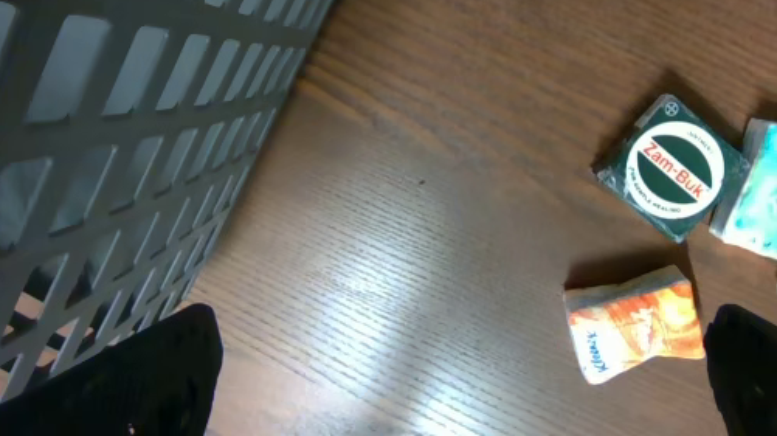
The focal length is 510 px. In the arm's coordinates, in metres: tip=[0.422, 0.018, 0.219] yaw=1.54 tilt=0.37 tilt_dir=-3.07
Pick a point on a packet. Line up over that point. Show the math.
Packet: at (631, 318)
Where the gripper would land: (470, 179)
Gap right in the picture: about 0.094 m
Gap up in the picture: about -0.075 m
Picture right, in the arm's axes = (cos(yaw), sin(yaw)) = (cos(1.54), sin(1.54)) = (0.031, 1.000)
Picture up, in the arm's axes = (-sin(yaw), cos(yaw)) = (-1.000, 0.031)
Move = gap right * picture right + gap up * picture up = 0.094 * (0.031, 1.000) + (-0.075) * (-1.000, 0.031) = (0.078, 0.092) m
New position = tip + move = (0.422, 0.018) + (0.078, 0.092) = (0.500, 0.110) m
Length of the move = sqrt(0.078^2 + 0.092^2) = 0.121 m
Lined up before moving (within 0.02 m)? 0.121 >= 0.02, so no
